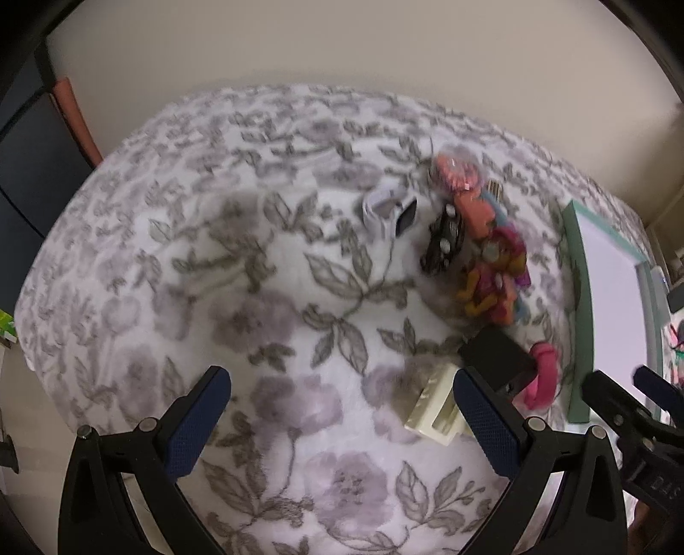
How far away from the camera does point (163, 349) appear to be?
0.19 meters

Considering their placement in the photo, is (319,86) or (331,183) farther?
(319,86)

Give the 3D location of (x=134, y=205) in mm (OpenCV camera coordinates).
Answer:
(-297, -127, 275)

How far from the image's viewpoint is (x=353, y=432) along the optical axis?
6.69 inches

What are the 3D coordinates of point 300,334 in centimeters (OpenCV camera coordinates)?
(-3.1, 3.2, 20.1)

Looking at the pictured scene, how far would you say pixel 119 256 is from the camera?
9.35 inches

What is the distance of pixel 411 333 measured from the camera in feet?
0.66

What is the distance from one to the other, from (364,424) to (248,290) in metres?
0.14

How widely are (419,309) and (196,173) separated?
1.073 feet

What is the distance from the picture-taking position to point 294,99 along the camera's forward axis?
382 millimetres

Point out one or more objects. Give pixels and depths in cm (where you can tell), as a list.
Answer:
- black toy car (442, 240): 20.0 cm
- pink watch (541, 376): 13.5 cm
- black block (498, 356): 15.4 cm
- cream box (435, 405): 15.1 cm
- flowered bedspread (265, 273): 22.5 cm
- teal-rimmed white tray (606, 299)

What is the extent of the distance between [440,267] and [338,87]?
1.472 ft

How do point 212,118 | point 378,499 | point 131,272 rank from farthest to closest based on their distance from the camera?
point 212,118 > point 131,272 > point 378,499

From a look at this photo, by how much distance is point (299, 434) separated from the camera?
16.9cm

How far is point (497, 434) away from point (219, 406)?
0.11 metres

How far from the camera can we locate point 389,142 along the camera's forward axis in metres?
0.31

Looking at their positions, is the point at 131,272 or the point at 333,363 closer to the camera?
the point at 333,363

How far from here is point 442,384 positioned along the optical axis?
0.16m
